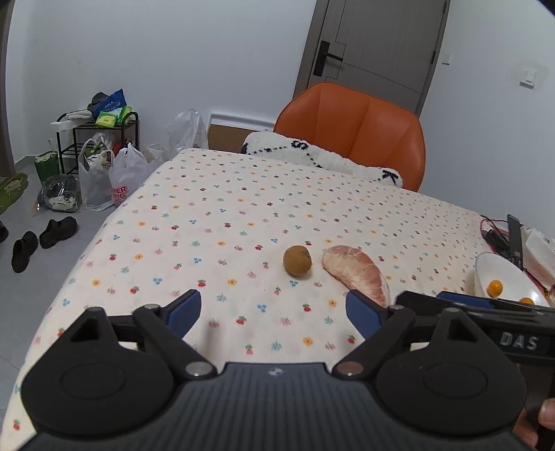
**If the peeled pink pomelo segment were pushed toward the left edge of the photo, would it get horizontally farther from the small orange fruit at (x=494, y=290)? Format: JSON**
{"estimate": "yes"}

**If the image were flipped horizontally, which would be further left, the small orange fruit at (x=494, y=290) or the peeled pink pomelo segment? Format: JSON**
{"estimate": "the small orange fruit"}

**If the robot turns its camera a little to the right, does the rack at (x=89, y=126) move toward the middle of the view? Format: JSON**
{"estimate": "no"}

